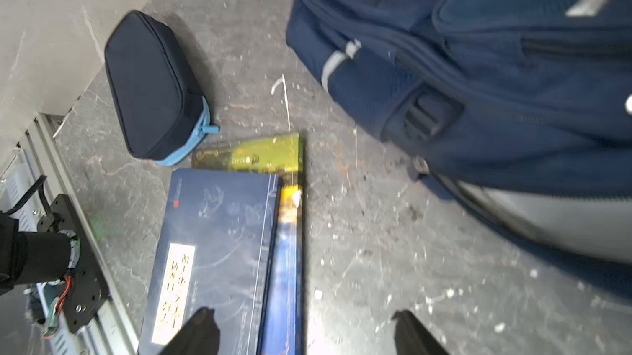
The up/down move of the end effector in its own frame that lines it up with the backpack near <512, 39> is 2.9 in up.
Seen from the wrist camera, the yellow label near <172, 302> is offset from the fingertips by 5.7 in left.
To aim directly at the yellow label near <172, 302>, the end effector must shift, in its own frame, down.
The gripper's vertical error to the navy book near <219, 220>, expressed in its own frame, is 3.9 in down.
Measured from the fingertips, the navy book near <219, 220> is 8.9 in away.
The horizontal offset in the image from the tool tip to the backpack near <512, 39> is 4.4 in right.
